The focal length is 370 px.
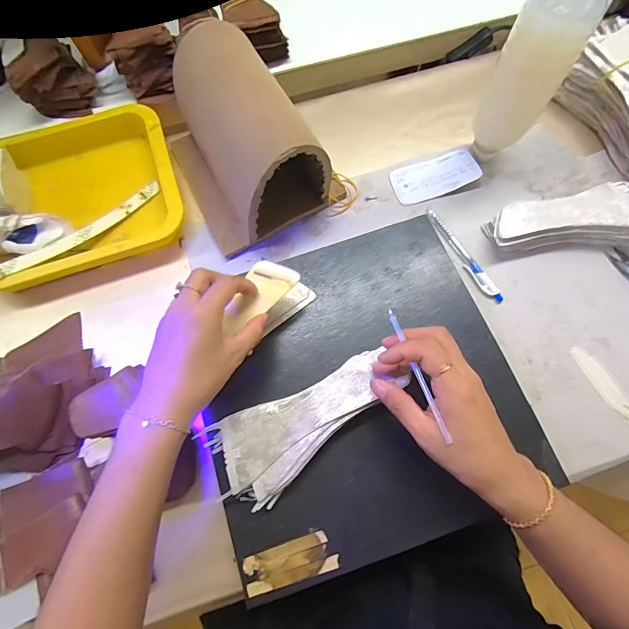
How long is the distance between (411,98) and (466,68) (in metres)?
0.09

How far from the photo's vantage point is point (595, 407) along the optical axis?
0.39 m

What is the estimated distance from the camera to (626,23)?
44.3 cm

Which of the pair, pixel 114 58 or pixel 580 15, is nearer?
pixel 580 15

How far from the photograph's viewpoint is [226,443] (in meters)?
0.33

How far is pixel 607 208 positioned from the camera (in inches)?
16.24

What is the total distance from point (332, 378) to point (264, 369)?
0.08 meters

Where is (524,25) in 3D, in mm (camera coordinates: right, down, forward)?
(181, -250, 324)

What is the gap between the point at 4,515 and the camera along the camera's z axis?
339mm

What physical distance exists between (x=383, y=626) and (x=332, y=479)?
13.5 cm

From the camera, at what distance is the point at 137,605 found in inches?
10.31

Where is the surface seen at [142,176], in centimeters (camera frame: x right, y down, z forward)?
(-23.0, -18.5, 50.2)

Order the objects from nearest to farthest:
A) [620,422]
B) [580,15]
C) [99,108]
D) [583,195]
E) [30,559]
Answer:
1. [580,15]
2. [30,559]
3. [620,422]
4. [583,195]
5. [99,108]

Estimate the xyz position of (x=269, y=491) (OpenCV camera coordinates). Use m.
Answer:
(-0.039, 0.154, 0.326)

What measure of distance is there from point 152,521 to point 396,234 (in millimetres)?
353

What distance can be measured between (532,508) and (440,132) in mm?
431

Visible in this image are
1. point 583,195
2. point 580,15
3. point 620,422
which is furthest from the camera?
point 583,195

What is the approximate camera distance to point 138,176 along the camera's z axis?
1.645 ft

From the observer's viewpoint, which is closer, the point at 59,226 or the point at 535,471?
the point at 535,471

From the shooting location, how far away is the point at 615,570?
26.8 cm

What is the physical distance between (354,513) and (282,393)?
5.06 inches

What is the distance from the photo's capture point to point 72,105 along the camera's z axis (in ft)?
1.51

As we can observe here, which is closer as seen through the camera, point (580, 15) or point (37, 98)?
point (580, 15)
